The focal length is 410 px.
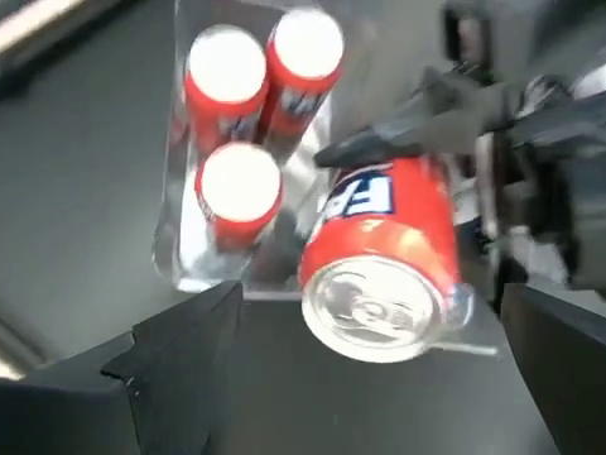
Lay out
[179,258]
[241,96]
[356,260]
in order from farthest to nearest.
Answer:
[179,258], [241,96], [356,260]

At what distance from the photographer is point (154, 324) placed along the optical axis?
0.079 m

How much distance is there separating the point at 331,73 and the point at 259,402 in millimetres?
306

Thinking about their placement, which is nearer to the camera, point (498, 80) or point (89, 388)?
point (89, 388)

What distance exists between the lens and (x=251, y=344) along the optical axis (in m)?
0.404

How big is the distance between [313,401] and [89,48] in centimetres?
41.0

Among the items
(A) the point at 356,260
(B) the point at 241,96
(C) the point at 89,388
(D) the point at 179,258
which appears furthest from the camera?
(D) the point at 179,258

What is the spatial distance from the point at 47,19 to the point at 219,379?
42.5 centimetres

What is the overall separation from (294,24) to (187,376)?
302mm

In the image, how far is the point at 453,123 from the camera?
0.595 feet

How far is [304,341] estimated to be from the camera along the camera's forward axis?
0.417 meters

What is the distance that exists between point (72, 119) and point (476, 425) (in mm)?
526

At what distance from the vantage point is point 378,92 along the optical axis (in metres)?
0.476

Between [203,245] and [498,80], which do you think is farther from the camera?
[203,245]

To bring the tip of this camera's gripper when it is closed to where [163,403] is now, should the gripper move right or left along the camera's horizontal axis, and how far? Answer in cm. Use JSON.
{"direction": "left", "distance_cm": 4.2}

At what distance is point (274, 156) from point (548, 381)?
38.0 cm

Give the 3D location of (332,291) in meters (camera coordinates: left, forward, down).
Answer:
(-0.011, 0.152, 0.024)

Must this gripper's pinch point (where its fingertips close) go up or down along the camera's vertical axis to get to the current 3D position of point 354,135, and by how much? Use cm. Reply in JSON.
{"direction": "up", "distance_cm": 6.4}

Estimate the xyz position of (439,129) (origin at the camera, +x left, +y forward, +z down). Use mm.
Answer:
(-63, 183, -45)

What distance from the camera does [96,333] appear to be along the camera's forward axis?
378 mm

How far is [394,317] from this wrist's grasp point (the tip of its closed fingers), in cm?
4.6

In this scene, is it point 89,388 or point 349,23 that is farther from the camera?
point 349,23

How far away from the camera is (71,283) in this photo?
380mm

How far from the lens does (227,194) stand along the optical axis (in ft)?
0.948

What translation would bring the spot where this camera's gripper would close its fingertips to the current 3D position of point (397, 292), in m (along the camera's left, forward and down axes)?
(-0.015, 0.037, 0.003)

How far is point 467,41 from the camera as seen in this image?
0.620 feet

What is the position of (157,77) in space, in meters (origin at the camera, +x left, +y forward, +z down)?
(0.145, 0.423, -0.150)
